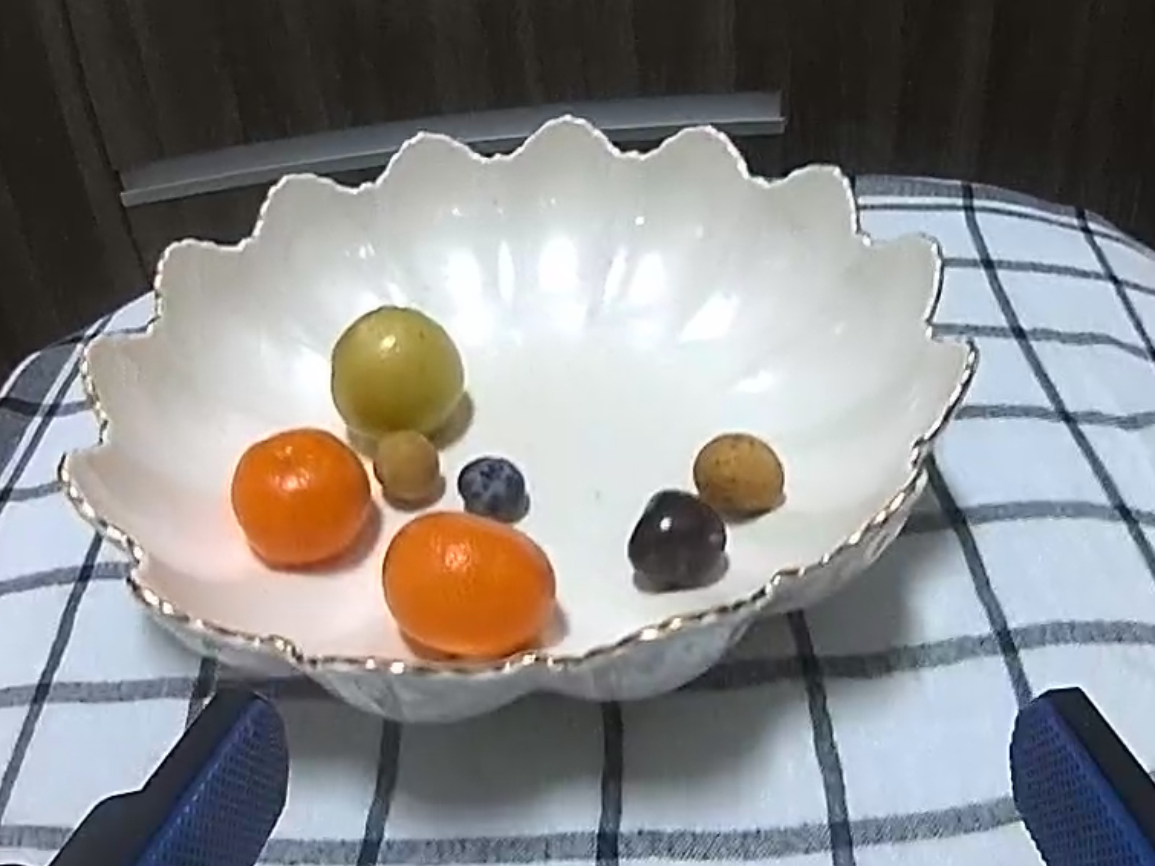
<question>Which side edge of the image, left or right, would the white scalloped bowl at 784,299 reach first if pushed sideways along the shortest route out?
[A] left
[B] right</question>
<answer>B</answer>
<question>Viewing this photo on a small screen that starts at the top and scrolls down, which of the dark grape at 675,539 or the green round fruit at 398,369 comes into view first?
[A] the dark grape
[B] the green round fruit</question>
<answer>B</answer>
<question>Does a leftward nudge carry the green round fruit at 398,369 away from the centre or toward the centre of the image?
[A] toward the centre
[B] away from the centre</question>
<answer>B</answer>
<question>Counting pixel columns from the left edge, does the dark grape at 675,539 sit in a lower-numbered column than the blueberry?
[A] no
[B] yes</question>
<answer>A</answer>
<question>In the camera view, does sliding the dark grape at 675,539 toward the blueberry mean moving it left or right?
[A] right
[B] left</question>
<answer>B</answer>
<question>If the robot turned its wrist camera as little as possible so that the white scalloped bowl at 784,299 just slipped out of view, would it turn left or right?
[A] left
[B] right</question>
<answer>A</answer>
